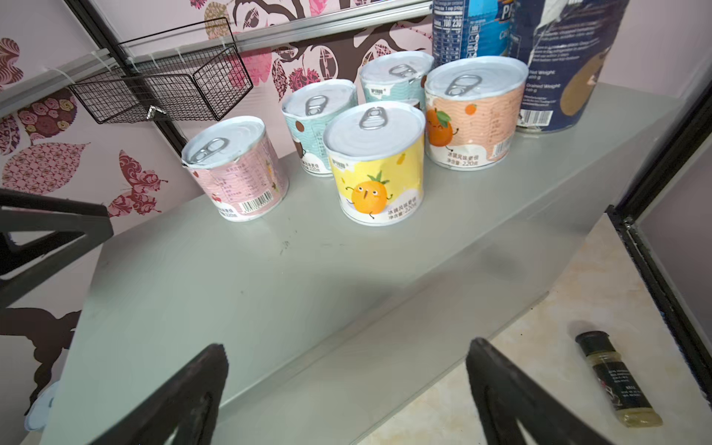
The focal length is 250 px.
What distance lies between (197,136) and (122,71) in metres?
0.66

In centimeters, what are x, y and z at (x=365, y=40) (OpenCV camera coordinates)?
(3.9, -32.1, 50.4)

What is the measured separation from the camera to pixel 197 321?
17.5 cm

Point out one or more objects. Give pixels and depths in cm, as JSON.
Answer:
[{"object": "small dark spice jar", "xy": [612, 377], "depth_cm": 34.7}]

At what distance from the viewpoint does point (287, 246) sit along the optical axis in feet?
0.67

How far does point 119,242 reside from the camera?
0.25m

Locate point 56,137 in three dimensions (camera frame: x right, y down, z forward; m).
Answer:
(-0.649, -0.154, 0.559)

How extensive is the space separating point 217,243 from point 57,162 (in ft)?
2.11

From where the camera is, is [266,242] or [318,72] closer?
[266,242]

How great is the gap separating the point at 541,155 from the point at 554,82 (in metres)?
0.05

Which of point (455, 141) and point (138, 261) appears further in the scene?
point (138, 261)

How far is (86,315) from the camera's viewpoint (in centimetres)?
19.9

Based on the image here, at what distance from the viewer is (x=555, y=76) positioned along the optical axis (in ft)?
0.65

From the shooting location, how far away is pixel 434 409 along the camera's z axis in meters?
0.39

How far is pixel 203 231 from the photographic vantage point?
0.785ft

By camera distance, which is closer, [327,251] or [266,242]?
[327,251]

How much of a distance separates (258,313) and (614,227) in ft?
2.36

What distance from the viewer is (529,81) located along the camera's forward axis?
209 millimetres
